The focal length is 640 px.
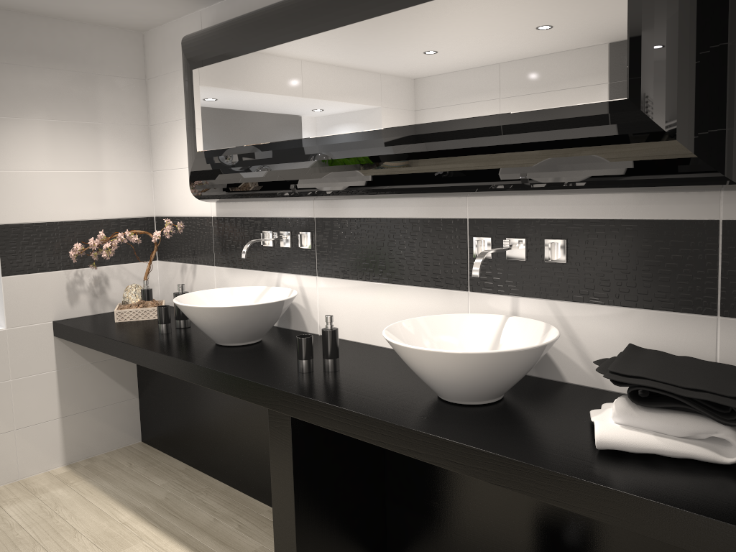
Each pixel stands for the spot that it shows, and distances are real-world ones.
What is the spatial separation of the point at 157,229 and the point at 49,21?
1.30 meters

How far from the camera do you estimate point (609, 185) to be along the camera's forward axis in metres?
1.87

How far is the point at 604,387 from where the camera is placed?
2.08 metres

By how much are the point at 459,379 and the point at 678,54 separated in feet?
3.43

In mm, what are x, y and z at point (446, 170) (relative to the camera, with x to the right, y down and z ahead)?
(268, -287, 2168)

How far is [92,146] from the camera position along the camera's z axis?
3698mm

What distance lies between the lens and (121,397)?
3896mm

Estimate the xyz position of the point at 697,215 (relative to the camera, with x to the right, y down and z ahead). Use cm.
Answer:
(95, -11, 184)

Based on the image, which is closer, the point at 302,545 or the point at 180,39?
the point at 302,545

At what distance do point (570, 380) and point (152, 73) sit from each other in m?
3.04

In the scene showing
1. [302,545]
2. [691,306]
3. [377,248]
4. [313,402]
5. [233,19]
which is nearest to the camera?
[691,306]

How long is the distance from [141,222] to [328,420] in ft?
7.90

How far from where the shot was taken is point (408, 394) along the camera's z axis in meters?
2.10

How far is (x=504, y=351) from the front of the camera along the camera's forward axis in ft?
5.82

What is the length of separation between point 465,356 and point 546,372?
1.88 feet

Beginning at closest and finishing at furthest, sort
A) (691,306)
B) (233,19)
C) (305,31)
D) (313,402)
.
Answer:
(691,306)
(313,402)
(305,31)
(233,19)

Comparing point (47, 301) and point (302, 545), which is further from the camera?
point (47, 301)

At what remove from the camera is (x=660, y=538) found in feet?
4.38

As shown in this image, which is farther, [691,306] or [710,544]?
[691,306]

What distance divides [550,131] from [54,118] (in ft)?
9.38

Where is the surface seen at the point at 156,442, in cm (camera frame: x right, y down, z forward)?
(-128, 114, 387)

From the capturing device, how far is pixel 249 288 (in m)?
3.19

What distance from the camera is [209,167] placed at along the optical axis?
309cm
